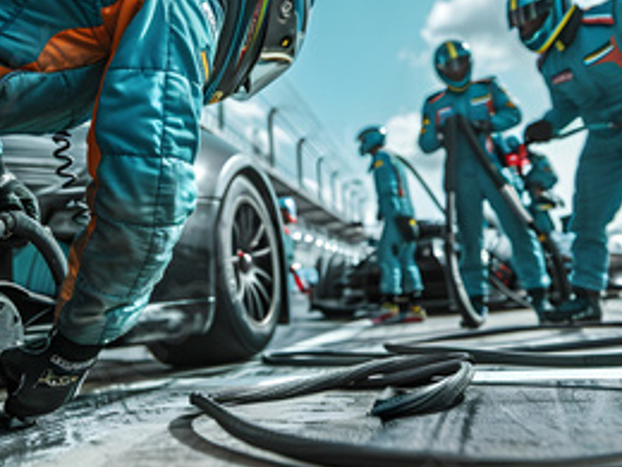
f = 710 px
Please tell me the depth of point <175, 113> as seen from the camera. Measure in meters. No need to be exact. 1.22 meters.
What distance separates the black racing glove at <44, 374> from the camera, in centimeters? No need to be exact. 132 centimeters.
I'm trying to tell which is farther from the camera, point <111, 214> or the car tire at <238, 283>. The car tire at <238, 283>.
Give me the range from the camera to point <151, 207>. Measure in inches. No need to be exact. 47 inches.
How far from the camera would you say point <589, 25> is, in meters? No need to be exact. 3.25 meters.
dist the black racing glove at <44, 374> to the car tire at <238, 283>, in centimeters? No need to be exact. 113 centimeters.
